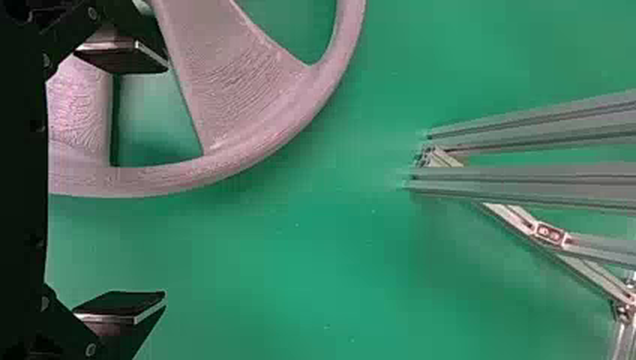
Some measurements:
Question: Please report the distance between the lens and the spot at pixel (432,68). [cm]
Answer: I'd estimate 30 cm.

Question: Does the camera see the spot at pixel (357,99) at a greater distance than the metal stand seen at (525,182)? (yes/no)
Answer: yes

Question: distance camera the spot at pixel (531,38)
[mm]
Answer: Roughly 352 mm from the viewpoint.

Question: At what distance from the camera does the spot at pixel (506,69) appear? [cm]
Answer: It's 34 cm away.

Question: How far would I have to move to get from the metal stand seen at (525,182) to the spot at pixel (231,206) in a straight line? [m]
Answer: Looks like 0.19 m.

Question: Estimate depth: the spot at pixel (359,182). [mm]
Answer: 268 mm from the camera.

